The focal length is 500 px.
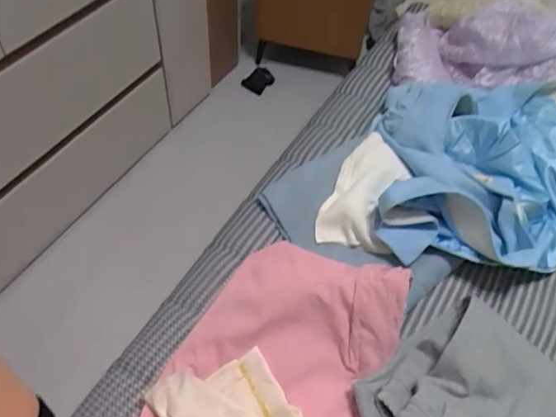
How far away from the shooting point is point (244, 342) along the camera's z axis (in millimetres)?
709

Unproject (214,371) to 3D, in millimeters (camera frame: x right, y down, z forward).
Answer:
(-89, 227, 700)

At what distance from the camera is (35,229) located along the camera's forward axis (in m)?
1.671

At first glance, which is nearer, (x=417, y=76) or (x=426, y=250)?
(x=426, y=250)

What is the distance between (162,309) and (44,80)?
2.933ft

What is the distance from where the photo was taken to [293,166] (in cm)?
97.2

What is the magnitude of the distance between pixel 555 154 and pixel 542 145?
0.090ft

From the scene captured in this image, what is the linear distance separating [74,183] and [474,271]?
140.9cm

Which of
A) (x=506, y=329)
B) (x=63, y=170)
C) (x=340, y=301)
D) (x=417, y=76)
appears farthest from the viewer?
(x=63, y=170)

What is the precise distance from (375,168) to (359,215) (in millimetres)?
126

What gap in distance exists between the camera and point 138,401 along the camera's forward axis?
696 mm

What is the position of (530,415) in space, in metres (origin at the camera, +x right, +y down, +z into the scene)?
(0.334, 0.273, 0.651)

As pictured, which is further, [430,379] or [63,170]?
[63,170]

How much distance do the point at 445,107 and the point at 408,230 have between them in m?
0.289

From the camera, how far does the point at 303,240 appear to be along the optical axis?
2.798ft

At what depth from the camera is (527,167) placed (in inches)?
35.61

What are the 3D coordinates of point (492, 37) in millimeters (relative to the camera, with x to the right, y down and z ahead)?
(470, -374, 1084)

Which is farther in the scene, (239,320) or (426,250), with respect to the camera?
(426,250)

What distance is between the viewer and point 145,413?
66.3cm

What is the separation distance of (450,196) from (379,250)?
150 mm

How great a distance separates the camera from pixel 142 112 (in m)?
1.577

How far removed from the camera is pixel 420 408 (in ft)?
2.221

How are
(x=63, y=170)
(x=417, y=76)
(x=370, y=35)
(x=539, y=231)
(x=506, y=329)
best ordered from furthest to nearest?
(x=370, y=35)
(x=63, y=170)
(x=417, y=76)
(x=539, y=231)
(x=506, y=329)
